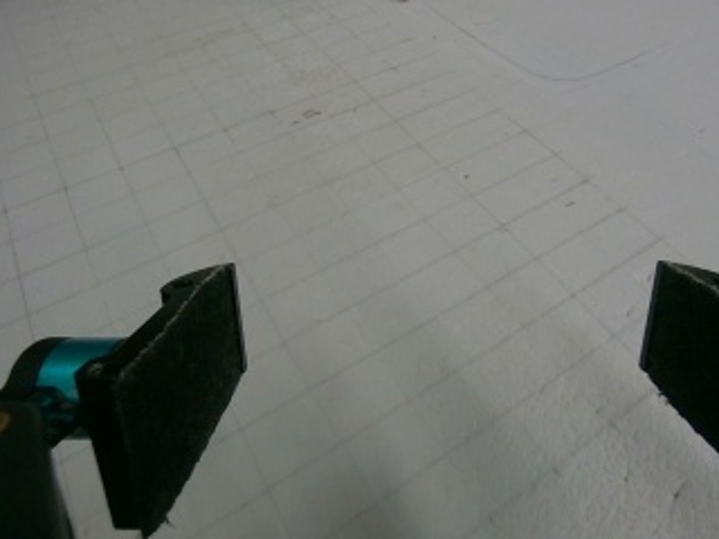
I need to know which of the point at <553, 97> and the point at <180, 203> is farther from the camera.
point at <553, 97>

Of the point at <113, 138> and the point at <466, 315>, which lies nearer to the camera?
point at <466, 315>

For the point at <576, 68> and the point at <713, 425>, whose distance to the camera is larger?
point at <576, 68>

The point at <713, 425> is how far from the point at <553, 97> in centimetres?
19.7

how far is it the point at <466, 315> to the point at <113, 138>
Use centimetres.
18.2

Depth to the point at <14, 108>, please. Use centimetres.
25.1

